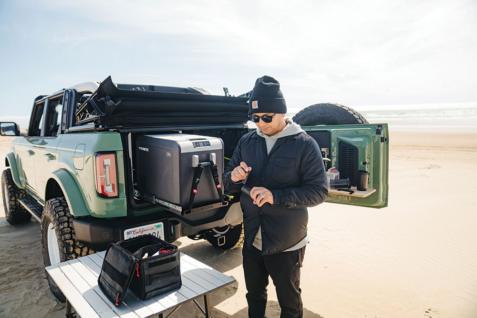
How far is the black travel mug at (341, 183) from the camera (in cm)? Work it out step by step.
Endpoints: (329, 183), (350, 183)
Physical span ~ 22.6 cm
Span in pixels = 350 - 329 = 21 px
Focal length ~ 320 px
Distance = focal length * physical span / span in pixels = 320 * 22.6 / 21 = 344.4 cm
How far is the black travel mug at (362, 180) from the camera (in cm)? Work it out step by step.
Endpoints: (363, 170), (361, 191)
Physical span ~ 22.3 cm
Span in pixels = sqrt((363 - 361)**2 + (191 - 170)**2) = 21 px
Distance = focal length * physical span / span in pixels = 320 * 22.3 / 21 = 339.8 cm
